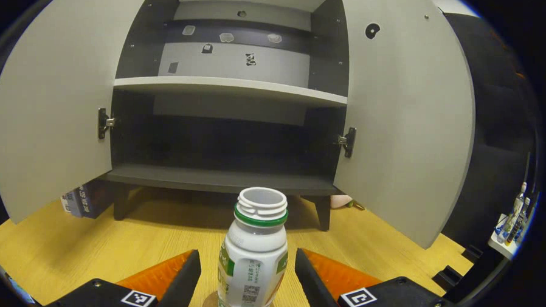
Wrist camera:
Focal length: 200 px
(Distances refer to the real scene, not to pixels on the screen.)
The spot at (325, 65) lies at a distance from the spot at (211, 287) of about 61.6 centimeters.
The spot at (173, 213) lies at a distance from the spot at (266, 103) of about 42.8 centimeters.
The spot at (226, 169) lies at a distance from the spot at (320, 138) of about 24.3 centimeters.
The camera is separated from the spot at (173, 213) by 38.2 centimeters.
